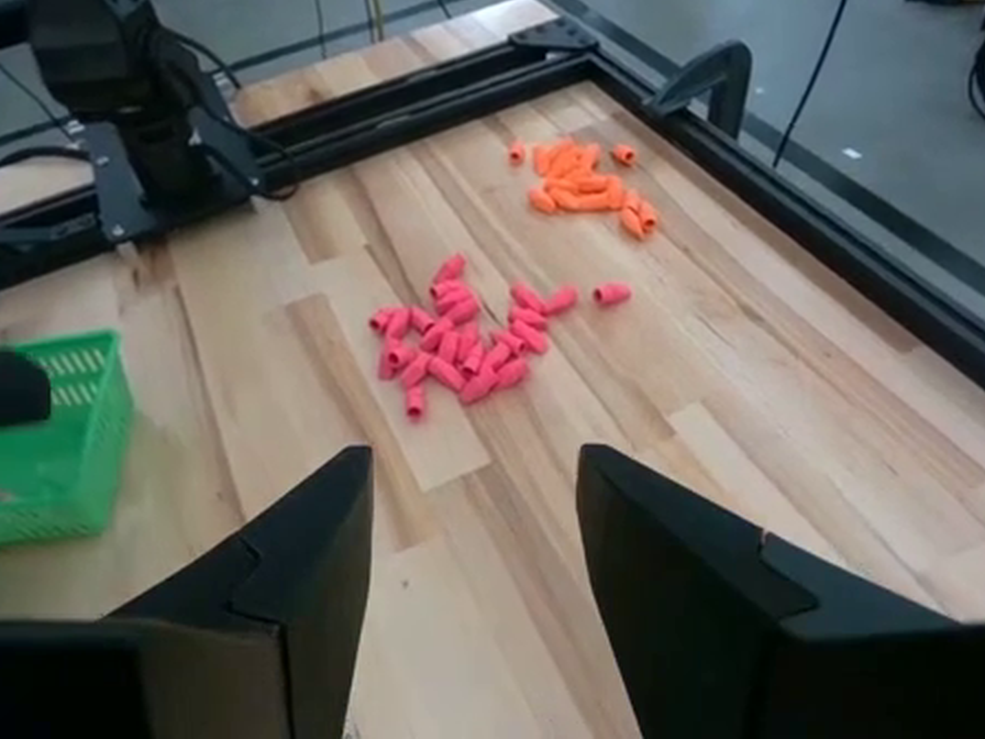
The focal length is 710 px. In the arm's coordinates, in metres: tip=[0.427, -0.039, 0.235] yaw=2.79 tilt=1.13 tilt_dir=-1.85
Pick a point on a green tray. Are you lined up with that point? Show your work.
Green tray: at (51, 462)
Going straight down, the gripper lands: below the picture
Offset right in the picture ≈ -0.266 m
Offset up in the picture ≈ 0.182 m
Picture right, in the arm's axes = (cos(yaw), sin(yaw)) = (cos(2.79), sin(2.79)) = (-0.939, 0.344)
Picture up, in the arm's axes = (-sin(yaw), cos(yaw)) = (-0.344, -0.939)
Move = offset right × picture right + offset up × picture up = -0.266 × (-0.939, 0.344) + 0.182 × (-0.344, -0.939) = (0.187, -0.262) m
Goal = tip + move = (0.427, -0.039) + (0.187, -0.262) = (0.614, -0.301) m
Distance to move = √(0.187² + (-0.262)²) = 0.322 m
Lined up (within 0.02 m)? 0.322 ≥ 0.02, so no
